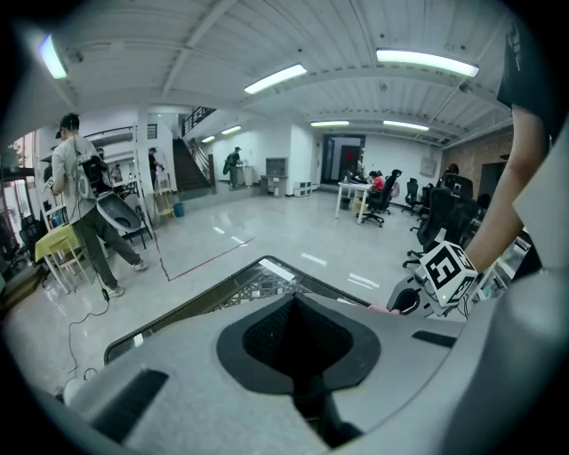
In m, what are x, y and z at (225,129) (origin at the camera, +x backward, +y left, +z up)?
(-4.384, 2.630, 3.966)

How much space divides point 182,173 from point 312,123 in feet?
16.381

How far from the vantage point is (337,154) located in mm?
5651

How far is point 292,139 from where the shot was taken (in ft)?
12.435

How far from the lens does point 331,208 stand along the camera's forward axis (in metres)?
3.568

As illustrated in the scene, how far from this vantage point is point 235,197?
3830 millimetres

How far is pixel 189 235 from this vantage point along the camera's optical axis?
1871mm

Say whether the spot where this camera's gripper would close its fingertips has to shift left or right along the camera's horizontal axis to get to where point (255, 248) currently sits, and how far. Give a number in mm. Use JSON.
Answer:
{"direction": "left", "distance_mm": 461}

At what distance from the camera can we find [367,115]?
2.905 metres

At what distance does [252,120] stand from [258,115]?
0.931 meters

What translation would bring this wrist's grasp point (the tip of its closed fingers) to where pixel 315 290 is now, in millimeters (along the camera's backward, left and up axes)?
(-273, -65, -135)

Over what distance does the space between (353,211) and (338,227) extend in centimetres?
127.1

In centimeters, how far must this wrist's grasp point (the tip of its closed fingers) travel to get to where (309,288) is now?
31.4

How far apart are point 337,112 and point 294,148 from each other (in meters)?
1.806

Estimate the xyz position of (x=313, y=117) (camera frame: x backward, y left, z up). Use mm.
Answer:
(-3734, -748, 3688)

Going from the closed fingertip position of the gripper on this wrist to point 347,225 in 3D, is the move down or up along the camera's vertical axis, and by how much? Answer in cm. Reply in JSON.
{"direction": "up", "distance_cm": 10.4}

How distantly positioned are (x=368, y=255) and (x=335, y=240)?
1.729ft

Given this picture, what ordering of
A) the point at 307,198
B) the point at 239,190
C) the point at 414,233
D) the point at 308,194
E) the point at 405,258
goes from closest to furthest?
1. the point at 405,258
2. the point at 414,233
3. the point at 239,190
4. the point at 307,198
5. the point at 308,194

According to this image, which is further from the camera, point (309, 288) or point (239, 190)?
point (239, 190)

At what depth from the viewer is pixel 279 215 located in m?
2.833

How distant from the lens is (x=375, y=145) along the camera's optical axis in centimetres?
437.0

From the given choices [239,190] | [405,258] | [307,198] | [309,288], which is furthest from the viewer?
[307,198]

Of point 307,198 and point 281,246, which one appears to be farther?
point 307,198

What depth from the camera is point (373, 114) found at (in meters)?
2.798

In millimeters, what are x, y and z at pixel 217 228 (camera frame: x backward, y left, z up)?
(-2129, 1253, -17)

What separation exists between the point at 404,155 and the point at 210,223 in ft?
21.427

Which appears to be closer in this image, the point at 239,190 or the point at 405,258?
the point at 405,258
